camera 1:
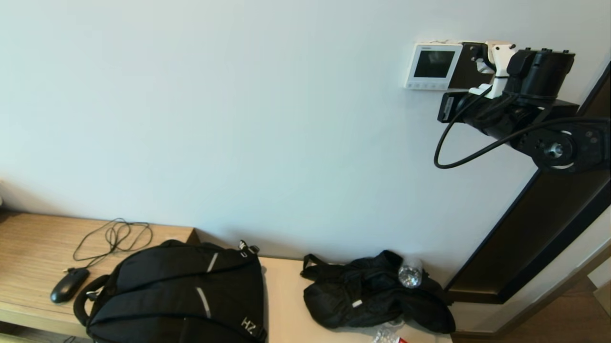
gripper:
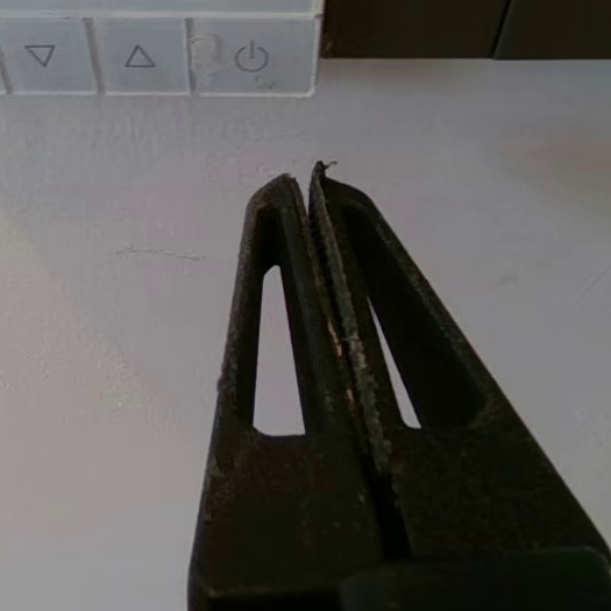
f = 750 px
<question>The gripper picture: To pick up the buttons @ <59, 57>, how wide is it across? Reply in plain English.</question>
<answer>roughly 1.5 cm</answer>
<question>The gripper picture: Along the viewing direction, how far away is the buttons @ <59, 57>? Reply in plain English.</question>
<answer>Roughly 12.3 cm.</answer>
